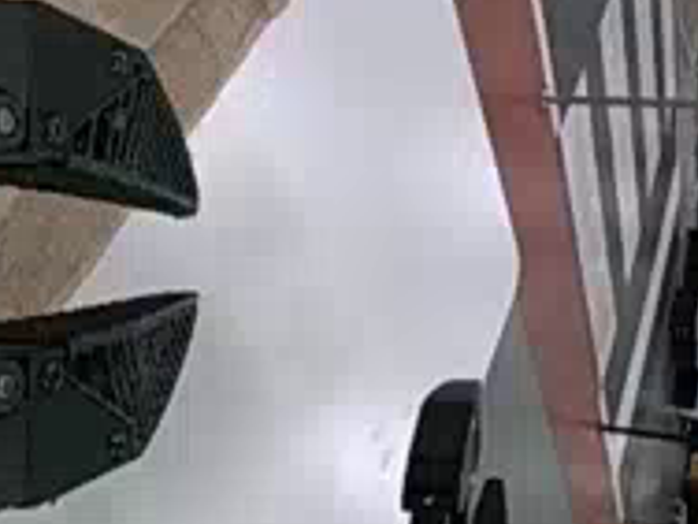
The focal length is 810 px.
1. Out of point x=64, y=288 and point x=696, y=209, which is closer in?
point x=64, y=288
2. Tell me if point x=618, y=362 is farther away than point x=659, y=243. True or false?
False.
3. Give me the range from the camera to point x=503, y=53. [meters] Digits only.
3.30
4. Give me the direct distance from point x=387, y=46 to point x=64, y=288. [meters] Digits only.
0.31
5. What's the camera's distance to point x=261, y=120? [meters] Digits only.
0.46
6. Estimate depth: point x=387, y=46. [meters] Digits only.
0.58
